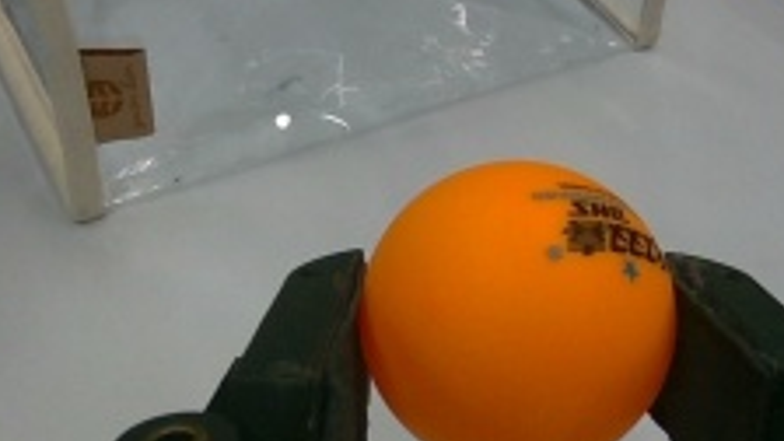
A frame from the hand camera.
Operator: What is the distance between the camera and the small tag @ (120, 89)?
A) 0.05 m
B) 0.10 m
C) 0.47 m
D) 0.22 m
Robot: D) 0.22 m
Operator: Width of the small tag @ (120, 89) greater than 0.03 m?
A) No
B) Yes
Robot: A) No
Operator: What's the length of the vector from the orange ball @ (519, 313) to the small tag @ (120, 89)?
A) 0.06 m
B) 0.09 m
C) 0.13 m
D) 0.19 m
Robot: D) 0.19 m
